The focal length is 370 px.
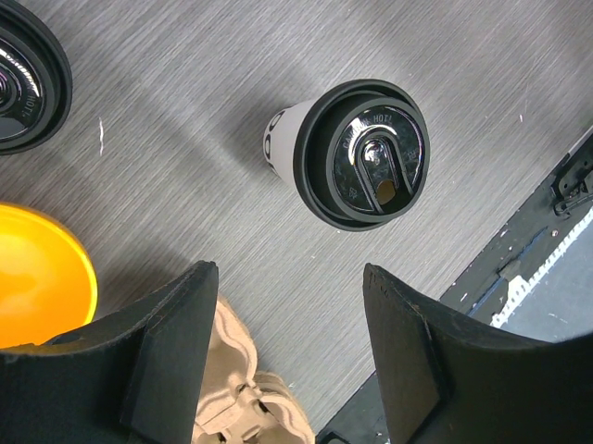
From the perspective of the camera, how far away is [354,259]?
37.1 centimetres

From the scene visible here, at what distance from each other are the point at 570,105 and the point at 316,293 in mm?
380

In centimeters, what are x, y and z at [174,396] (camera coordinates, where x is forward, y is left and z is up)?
(9.6, 3.3, -4.6)

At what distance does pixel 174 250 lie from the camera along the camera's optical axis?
297mm

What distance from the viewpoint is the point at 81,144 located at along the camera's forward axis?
0.251 m

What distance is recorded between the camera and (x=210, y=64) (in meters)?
0.268

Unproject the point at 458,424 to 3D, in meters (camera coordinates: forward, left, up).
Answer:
(0.069, -0.031, -0.039)

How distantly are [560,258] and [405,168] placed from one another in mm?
435

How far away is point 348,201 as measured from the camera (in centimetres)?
20.5

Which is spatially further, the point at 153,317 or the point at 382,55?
the point at 382,55

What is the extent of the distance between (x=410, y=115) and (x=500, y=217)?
305 millimetres

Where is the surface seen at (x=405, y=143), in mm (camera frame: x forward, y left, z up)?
(208, -62, 46)

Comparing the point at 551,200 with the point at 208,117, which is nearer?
the point at 208,117

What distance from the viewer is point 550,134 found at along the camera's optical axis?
43.2 cm

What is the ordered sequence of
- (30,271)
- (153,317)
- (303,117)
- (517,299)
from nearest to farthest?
(153,317) < (303,117) < (30,271) < (517,299)

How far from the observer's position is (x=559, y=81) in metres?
0.412

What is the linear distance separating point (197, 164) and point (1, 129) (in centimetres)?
12.1

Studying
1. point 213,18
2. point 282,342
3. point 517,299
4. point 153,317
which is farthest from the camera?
point 517,299

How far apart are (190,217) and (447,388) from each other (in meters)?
0.256

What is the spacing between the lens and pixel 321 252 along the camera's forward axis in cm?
35.3

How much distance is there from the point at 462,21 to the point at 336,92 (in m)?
0.233

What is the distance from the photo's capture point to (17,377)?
4.6cm

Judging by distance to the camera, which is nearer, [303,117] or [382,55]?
[303,117]
